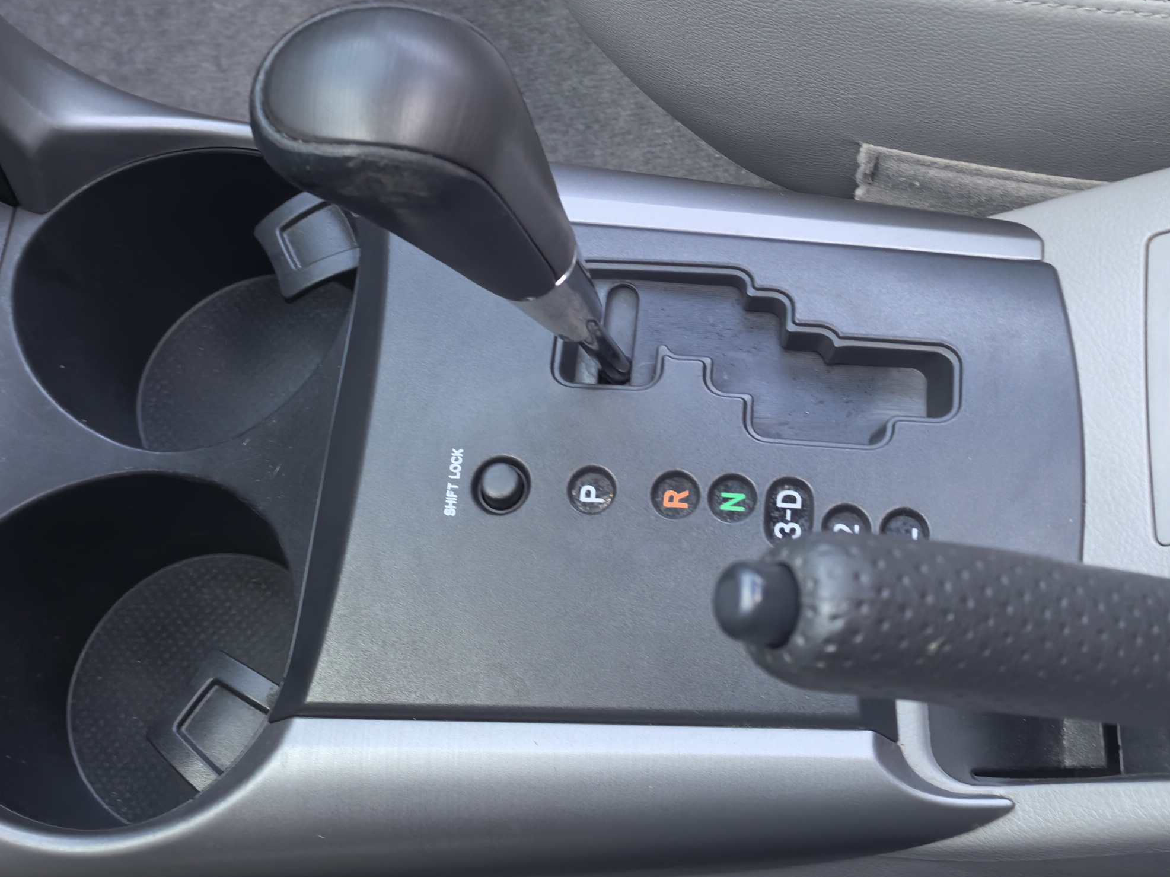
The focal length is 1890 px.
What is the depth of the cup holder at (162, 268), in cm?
55.1
